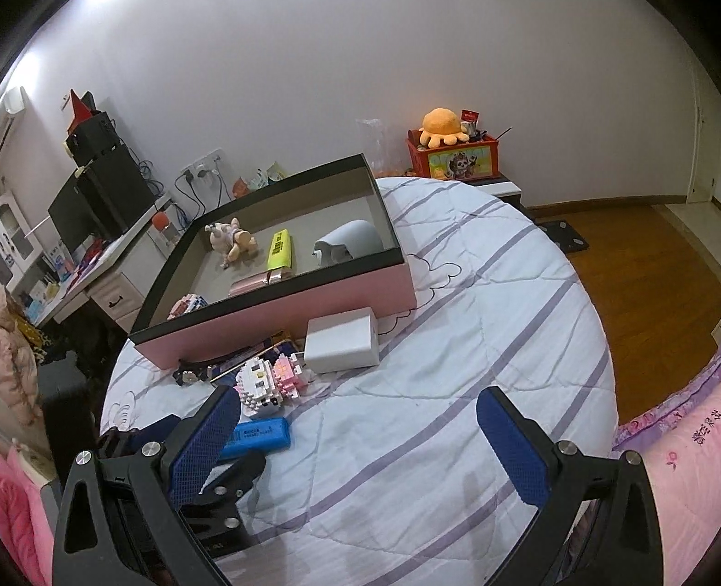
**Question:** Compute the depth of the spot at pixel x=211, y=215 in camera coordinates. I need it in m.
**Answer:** 0.385

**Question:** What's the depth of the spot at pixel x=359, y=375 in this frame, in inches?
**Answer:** 7.6

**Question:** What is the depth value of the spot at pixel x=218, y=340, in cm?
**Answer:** 22.8

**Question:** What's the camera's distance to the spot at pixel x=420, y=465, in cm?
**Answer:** 13.6

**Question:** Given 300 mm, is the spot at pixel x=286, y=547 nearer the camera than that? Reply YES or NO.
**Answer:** YES

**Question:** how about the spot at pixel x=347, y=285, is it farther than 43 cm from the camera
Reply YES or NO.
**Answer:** NO

